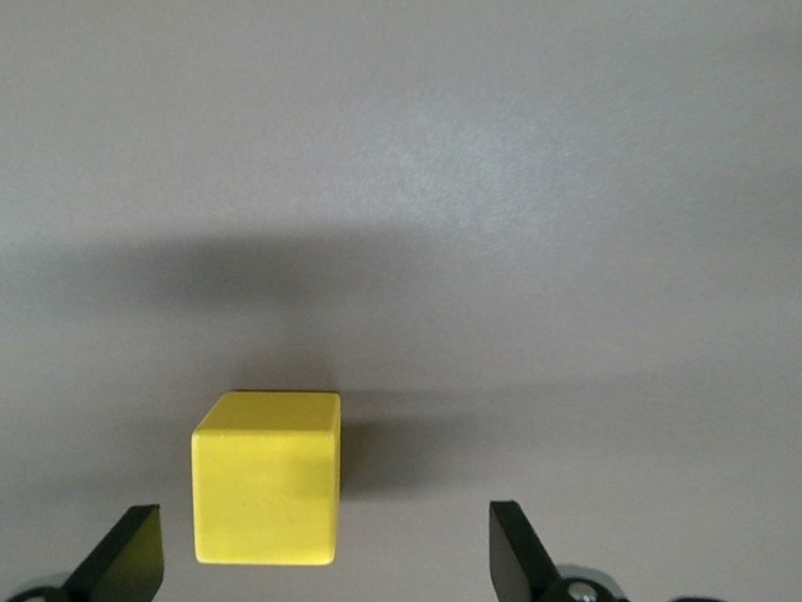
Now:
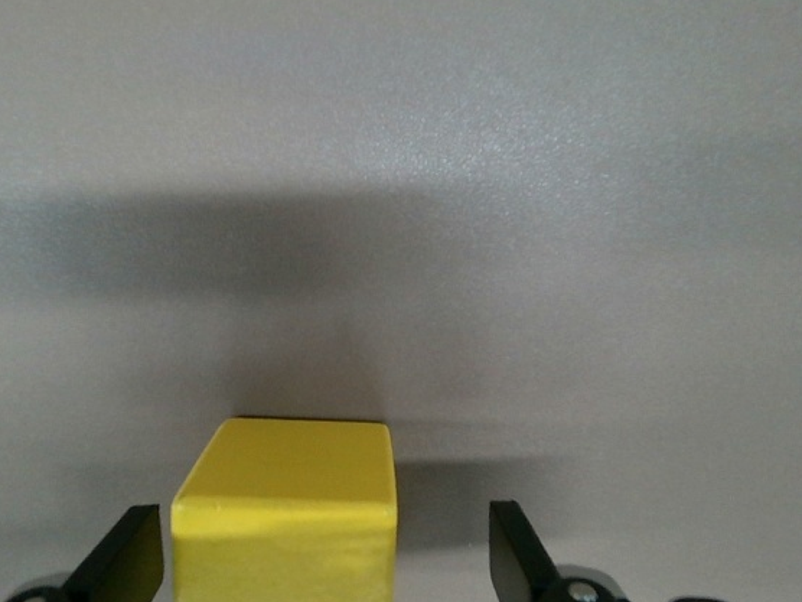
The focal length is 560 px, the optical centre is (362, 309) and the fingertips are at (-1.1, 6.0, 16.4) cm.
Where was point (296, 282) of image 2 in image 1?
[273, 297]
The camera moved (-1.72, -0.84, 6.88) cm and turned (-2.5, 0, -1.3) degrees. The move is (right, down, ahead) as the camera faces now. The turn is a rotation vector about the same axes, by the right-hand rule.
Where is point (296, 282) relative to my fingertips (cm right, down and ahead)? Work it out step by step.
In image 1: (273, 297)
Lens distortion: small
With the camera's turn undone = (273, 297) rotated by (2.5, 0, 1.3) degrees = (273, 270)
Parallax in x = 273 − 296 = -23 px
Pixels from centre = 273 − 362 = -89 px
Depth = (focal length × move right − pixels from centre × move ahead) / parallax = (560 × (-1.72) − (-89) × 6.88) / (-23) = (-963.2 − (-612.32)) / (-23) = -350.88 / (-23) = 15.3 cm
Right of the camera = (x − centre x) × depth / focal length = (296 − 362) × 15.3 / 560 = -1.8 cm
Down from the camera = (y − centre y) × depth / focal length = (282 − 309) × 15.3 / 560 = -0.7 cm
Offset = (right, down, depth) − fingertips = (-1.8, -0.7, 15.3) − (-1.1, 6.0, 16.4) = (-0.7, -6.7, -1.1) cm
Is that point where the fingertips would close? no
